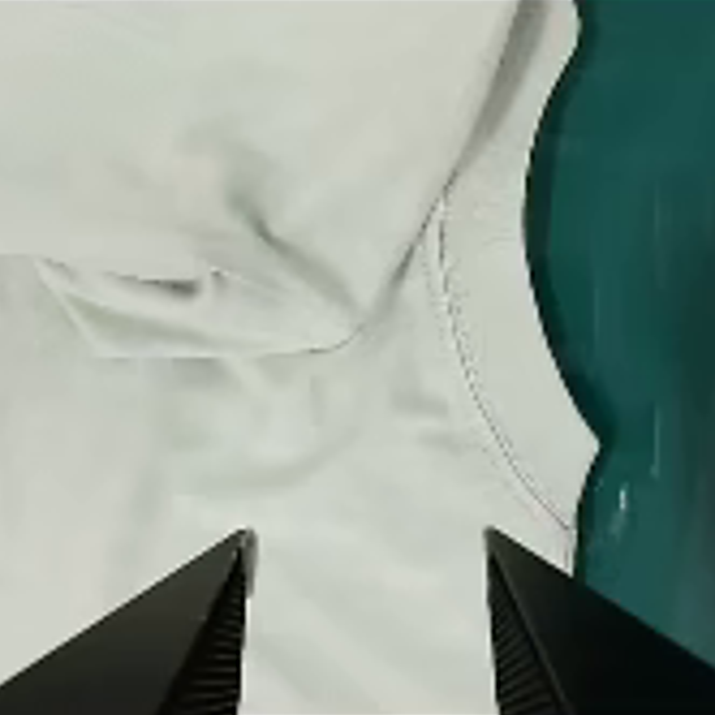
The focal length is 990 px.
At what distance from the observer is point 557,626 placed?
134 mm

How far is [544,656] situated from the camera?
137mm

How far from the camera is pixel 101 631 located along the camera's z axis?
0.401ft

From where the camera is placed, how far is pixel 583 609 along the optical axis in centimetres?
13.4

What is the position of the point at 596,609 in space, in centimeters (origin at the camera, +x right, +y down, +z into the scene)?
(3.2, 3.4, 13.4)

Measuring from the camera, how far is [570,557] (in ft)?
0.99

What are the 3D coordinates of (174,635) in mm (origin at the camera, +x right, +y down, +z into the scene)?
(-23, 35, 122)

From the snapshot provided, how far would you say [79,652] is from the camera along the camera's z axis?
116mm

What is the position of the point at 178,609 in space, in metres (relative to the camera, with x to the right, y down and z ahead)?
(-0.024, 0.034, 0.130)

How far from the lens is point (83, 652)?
0.379ft

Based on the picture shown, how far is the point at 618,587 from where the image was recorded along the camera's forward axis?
0.982 ft

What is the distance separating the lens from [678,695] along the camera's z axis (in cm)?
10.9
